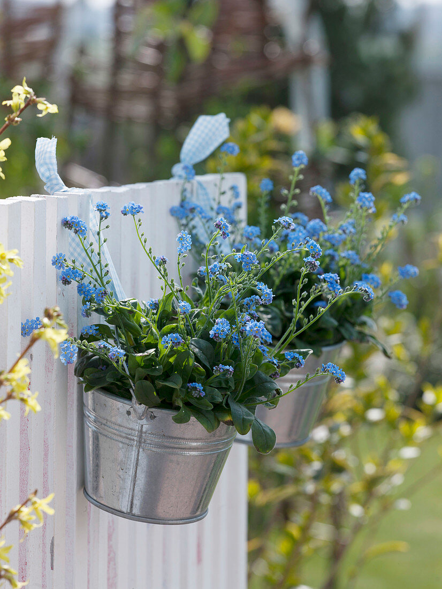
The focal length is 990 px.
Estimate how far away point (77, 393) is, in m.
1.007
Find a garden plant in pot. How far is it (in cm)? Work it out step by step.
Position in the image: (175, 374)
Edges: (146, 520), (217, 218)
Size in pixels = sqrt((217 - 146)^2 + (520 - 218)^2) = 310 px
Real size: about 29.1 cm
Distance from the camera = focal length * real size / size in pixels = 990 * 29.1 / 310 = 92.9 cm
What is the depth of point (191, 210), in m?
1.174
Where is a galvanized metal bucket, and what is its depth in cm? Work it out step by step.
Position in the image: (150, 461)
Edges: (84, 436), (215, 486)
Size in pixels = sqrt((215 - 84)^2 + (486 - 436)^2) = 140 px
Real size: about 13.3 cm
Distance from the camera = focal length * real size / size in pixels = 990 * 13.3 / 140 = 94.0 cm
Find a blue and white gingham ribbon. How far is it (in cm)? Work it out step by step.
Position in the image: (92, 222)
Edges: (37, 140), (120, 300)
Size in pixels = sqrt((120 - 37)^2 + (300 - 140)^2) = 180 px
Real size: about 18.1 cm
Distance from the camera = focal length * real size / size in pixels = 990 * 18.1 / 180 = 99.5 cm
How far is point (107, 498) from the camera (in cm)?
95.8
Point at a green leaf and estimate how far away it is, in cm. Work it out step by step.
Position in the image: (241, 416)
Edges: (230, 395), (248, 431)
Size in pixels = sqrt((248 - 230)^2 + (431 - 395)^2) = 40 px
Real size: about 3.6 cm
Distance from the camera = focal length * real size / size in pixels = 990 * 3.6 / 40 = 89.1 cm
